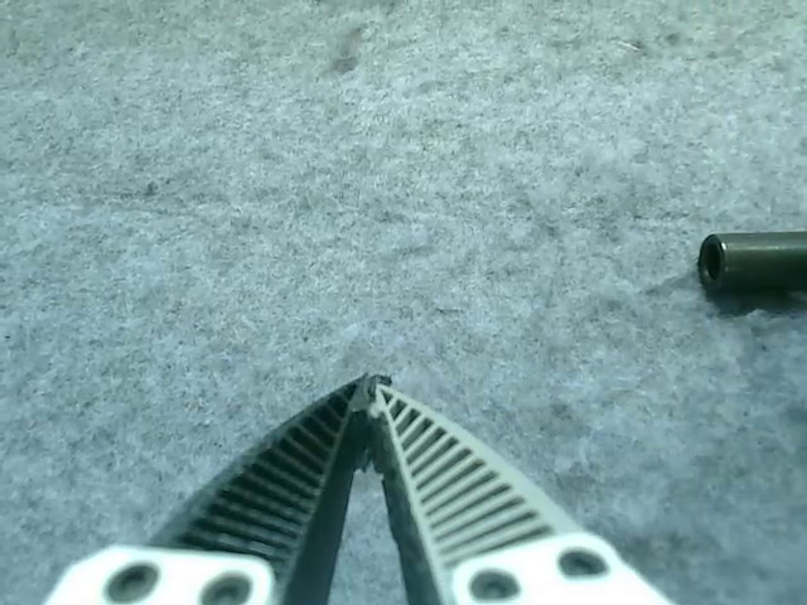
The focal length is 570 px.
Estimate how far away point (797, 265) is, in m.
0.17
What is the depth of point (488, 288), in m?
0.19
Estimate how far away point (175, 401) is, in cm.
18.6
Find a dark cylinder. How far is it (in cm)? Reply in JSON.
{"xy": [738, 261], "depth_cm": 17.1}
